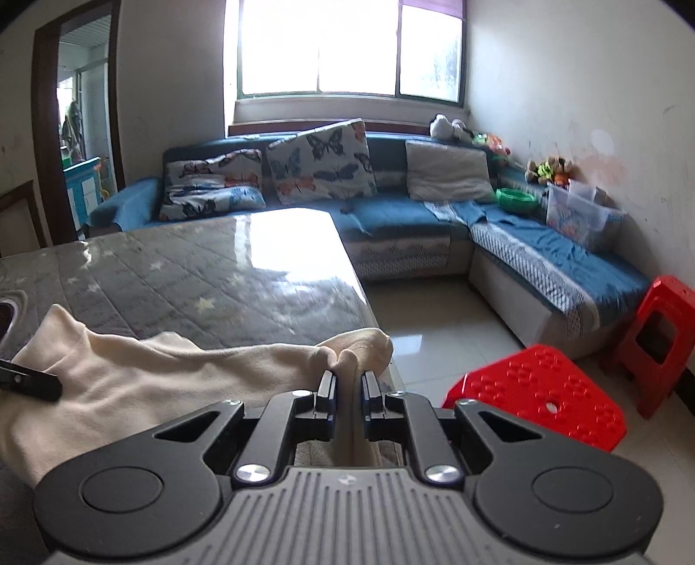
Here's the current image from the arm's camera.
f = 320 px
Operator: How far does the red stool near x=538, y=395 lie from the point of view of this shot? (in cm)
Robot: 45.1 cm
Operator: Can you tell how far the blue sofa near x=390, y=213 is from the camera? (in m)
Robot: 1.586 m
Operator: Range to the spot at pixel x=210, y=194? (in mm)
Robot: 1544 mm
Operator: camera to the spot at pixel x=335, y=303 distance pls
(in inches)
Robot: 12.5 in
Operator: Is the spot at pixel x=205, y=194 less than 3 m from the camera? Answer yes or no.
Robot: Yes
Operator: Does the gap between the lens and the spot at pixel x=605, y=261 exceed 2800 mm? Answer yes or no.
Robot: No
